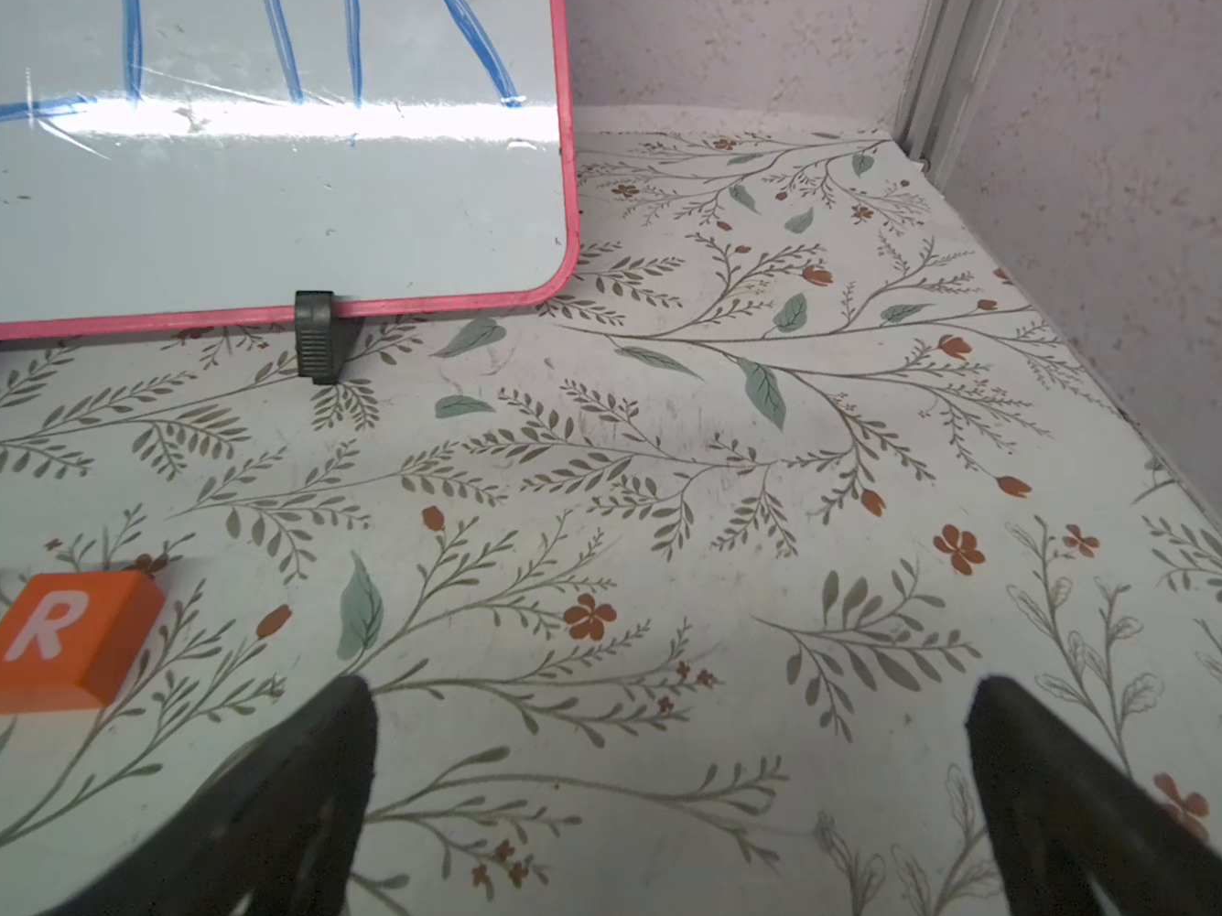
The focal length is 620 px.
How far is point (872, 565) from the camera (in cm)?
20.7
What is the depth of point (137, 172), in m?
0.227
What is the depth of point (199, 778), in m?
0.154
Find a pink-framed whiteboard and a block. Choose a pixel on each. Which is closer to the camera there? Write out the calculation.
Pink-framed whiteboard: at (331, 131), depth ≈ 23.7 cm
Block: at (57, 657), depth ≈ 15.8 cm
Comparison: 15.8 < 23.7
Answer: block
